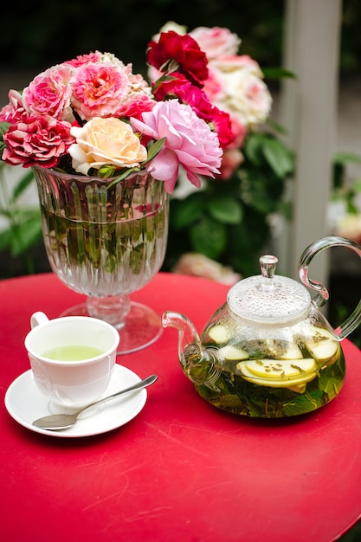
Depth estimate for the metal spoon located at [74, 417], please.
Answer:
110.5 cm
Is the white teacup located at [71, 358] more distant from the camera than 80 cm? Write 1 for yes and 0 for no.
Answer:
1
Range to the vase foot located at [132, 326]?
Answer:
132.2 cm
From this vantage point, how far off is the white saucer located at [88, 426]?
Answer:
110.4 cm
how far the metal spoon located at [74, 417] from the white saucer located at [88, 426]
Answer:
1.7 cm
